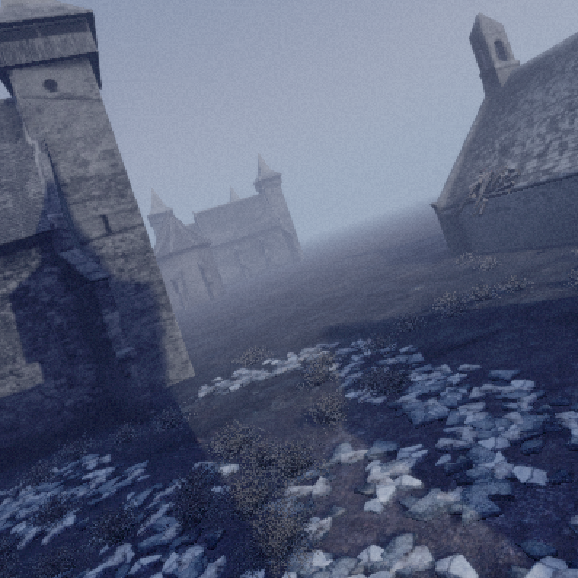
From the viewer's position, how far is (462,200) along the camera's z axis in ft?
81.2

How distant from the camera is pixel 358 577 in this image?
5803 millimetres

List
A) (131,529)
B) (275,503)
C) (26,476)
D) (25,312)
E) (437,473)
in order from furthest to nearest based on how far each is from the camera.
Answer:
(25,312) → (26,476) → (131,529) → (275,503) → (437,473)

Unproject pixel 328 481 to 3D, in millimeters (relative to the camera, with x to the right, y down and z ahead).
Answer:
(638, 3081, 8075)

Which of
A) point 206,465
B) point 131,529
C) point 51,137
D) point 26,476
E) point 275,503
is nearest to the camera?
point 275,503

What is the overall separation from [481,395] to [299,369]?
22.7 ft

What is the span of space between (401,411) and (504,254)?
15.7m

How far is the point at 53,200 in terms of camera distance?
15.8 meters

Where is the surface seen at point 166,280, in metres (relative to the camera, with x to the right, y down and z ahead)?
(-15.72, -1.42, 59.99)

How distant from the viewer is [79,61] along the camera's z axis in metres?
17.9

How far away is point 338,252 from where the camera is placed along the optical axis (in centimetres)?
6618

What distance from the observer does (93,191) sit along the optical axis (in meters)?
18.2

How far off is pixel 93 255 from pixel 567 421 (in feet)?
54.3

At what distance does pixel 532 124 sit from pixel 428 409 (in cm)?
1887

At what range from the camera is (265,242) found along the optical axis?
75.8m

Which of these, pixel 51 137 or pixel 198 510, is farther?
pixel 51 137

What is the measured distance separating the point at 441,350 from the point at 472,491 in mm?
6226

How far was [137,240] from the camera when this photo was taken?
18799 mm

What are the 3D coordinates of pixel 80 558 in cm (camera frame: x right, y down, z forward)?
(-341, 434, 822)

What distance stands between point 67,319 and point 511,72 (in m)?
26.7

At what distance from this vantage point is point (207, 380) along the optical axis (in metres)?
18.0

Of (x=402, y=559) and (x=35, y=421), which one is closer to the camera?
(x=402, y=559)

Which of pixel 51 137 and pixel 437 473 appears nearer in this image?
pixel 437 473
